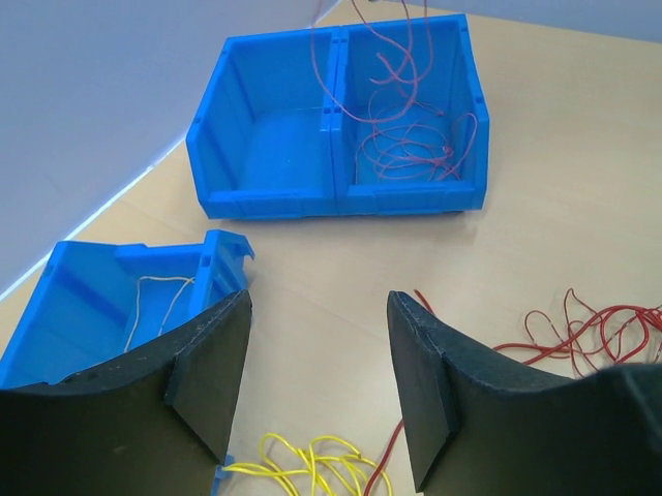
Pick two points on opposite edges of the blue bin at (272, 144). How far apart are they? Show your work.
Actual size ≈ 29.8 cm
Opposite edges: (187, 137), (486, 110)
Apparent size = √((486 − 187)² + (137 − 110)²) = 300 px
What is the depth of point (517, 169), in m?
0.480
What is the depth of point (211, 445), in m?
0.103
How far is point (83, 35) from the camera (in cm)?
44.5
